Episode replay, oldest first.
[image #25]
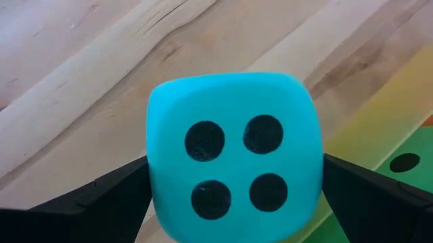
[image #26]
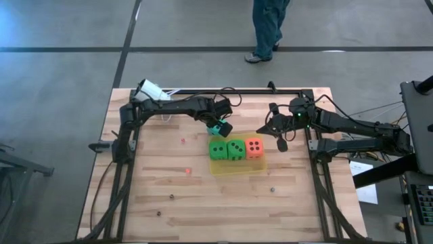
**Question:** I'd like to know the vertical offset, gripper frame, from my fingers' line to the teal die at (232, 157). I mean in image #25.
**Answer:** 1.0 cm up

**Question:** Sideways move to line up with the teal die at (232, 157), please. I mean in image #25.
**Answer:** 0.4 cm to the left

